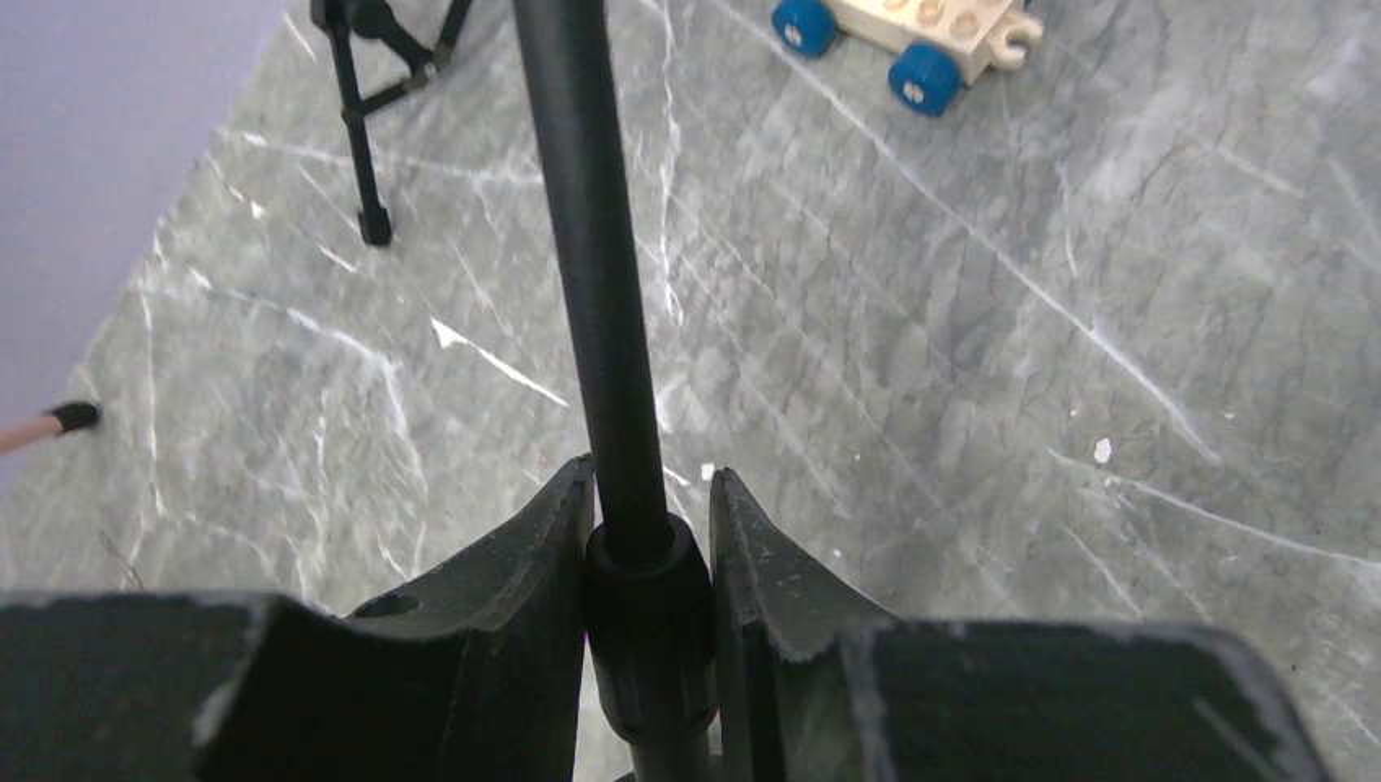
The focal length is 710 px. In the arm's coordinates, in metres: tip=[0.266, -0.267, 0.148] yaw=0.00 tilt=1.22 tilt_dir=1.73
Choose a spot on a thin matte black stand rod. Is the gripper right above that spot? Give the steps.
Thin matte black stand rod: at (595, 277)
Spot straight below the gripper: (807, 538)
Error right in the picture ≈ 0.017 m (as if seen from straight overhead; perspective puts the point's pixel left of the landing spot)
Error up in the picture ≈ 0.017 m
Picture right, in the arm's axes = (cos(yaw), sin(yaw)) = (cos(0.00), sin(0.00)) = (1.000, 0.000)
Picture up, in the arm's axes = (-sin(yaw), cos(yaw)) = (0.000, 1.000)
Move = error right * picture right + error up * picture up = 0.017 * (1.000, 0.000) + 0.017 * (0.000, 1.000) = (0.017, 0.017) m
Target = tip + move = (0.266, -0.267) + (0.017, 0.017) = (0.283, -0.250) m
Distance to move = sqrt(0.017^2 + 0.017^2) = 0.024 m
Lined up (within 0.02 m)? 0.024 >= 0.02, so no
